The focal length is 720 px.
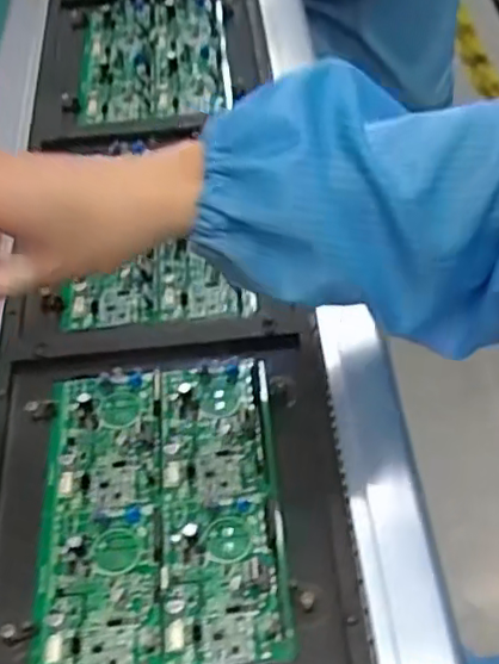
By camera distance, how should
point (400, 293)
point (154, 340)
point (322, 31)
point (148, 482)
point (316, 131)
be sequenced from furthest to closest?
point (322, 31), point (154, 340), point (148, 482), point (400, 293), point (316, 131)

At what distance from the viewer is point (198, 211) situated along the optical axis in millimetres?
395

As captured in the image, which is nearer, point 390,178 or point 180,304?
point 390,178

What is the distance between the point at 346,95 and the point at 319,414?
206 millimetres

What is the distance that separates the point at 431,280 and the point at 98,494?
248 millimetres

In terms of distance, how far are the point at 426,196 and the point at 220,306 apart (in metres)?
0.220

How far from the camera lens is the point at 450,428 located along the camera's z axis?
1279 millimetres

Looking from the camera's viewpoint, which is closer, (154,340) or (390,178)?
(390,178)

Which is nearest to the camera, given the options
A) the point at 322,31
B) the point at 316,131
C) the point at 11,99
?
the point at 316,131

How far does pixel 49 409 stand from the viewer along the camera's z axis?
510 mm

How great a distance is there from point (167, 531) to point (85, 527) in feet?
0.175

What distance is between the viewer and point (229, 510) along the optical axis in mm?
448

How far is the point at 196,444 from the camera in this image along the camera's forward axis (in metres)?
0.486

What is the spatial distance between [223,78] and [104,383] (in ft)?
1.273

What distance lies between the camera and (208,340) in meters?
0.536

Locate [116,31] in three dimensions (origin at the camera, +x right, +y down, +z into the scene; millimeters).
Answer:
(-142, -317, 842)

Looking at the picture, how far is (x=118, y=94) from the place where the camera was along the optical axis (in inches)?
30.13

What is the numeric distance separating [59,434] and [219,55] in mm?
472

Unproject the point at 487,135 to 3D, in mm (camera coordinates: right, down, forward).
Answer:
(130, -105, 407)

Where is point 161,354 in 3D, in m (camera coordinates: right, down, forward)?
(-0.064, 0.018, 0.532)

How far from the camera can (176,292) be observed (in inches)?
22.80

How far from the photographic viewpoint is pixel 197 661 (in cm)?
38.6

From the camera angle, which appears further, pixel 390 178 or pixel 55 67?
pixel 55 67
